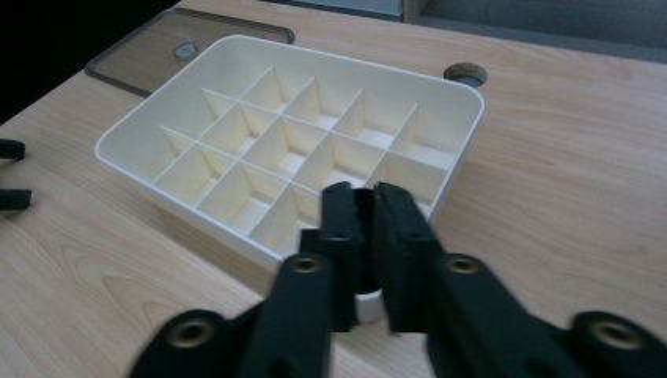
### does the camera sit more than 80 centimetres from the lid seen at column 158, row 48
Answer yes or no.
no

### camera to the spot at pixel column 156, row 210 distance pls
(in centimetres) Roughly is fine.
35 centimetres.

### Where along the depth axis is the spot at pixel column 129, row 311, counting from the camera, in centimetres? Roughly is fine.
Looks like 29 centimetres.

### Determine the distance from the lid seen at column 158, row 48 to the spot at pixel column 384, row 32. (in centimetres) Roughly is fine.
They're about 36 centimetres apart.

